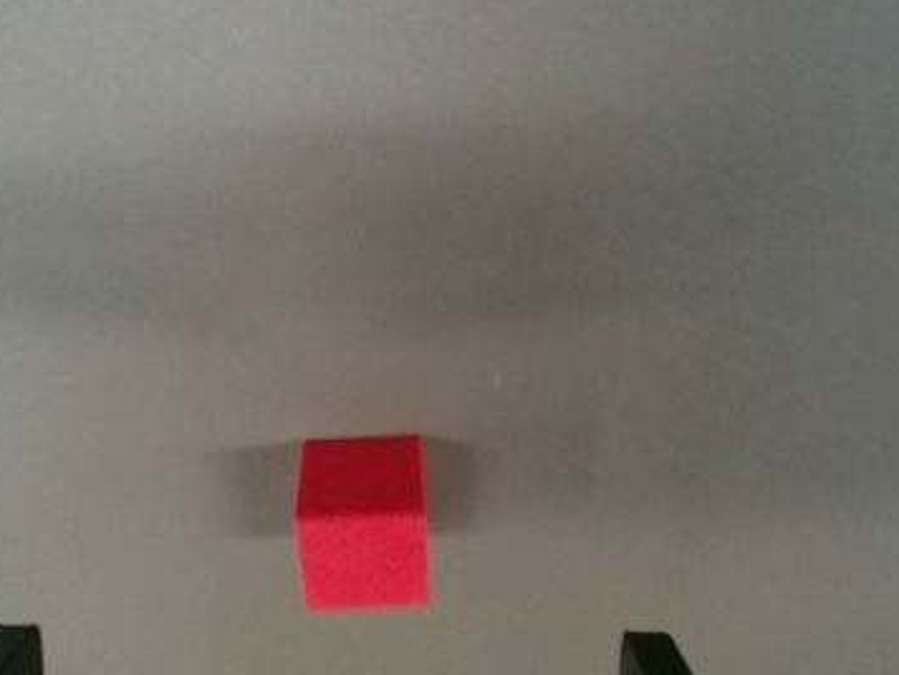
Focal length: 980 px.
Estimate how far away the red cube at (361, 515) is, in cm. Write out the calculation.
True size ≈ 4.6 cm
Edges: (357, 441), (366, 607)
Size in the image = √((366 − 357)² + (607 − 441)²) = 166 px
Depth = focal length × true size ÷ size in the image = 980 × 4.6 ÷ 166 = 27.2 cm
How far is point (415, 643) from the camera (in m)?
0.33
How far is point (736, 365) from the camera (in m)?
0.27
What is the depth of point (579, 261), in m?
0.26
